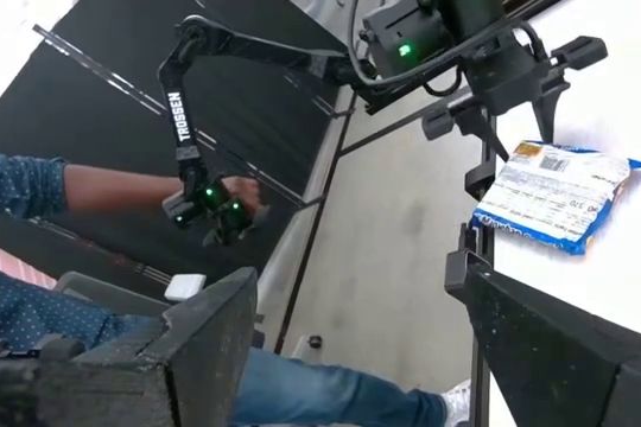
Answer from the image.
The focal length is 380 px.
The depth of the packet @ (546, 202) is 36.6 centimetres.
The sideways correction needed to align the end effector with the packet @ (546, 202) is 20.5 centimetres right.
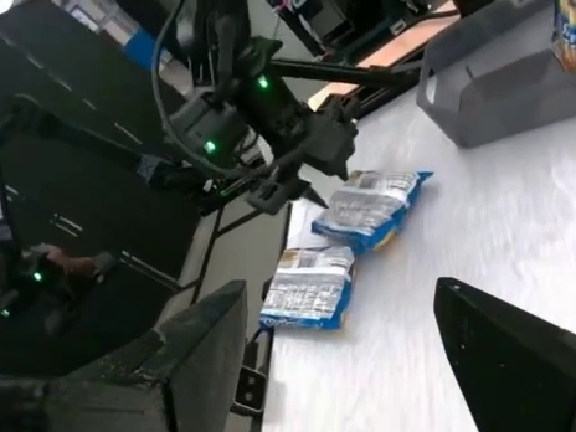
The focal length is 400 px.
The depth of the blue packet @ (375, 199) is 47.1 centimetres.
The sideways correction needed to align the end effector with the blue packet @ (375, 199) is 7.6 centimetres right.
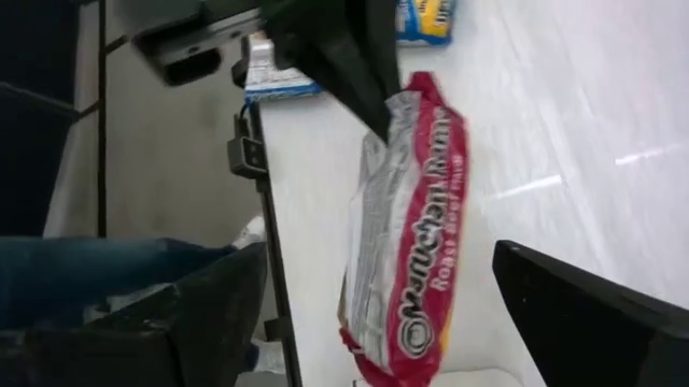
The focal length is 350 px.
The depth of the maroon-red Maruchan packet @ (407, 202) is 13.8 centimetres.
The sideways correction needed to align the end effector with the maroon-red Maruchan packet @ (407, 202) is 1.4 centimetres right.
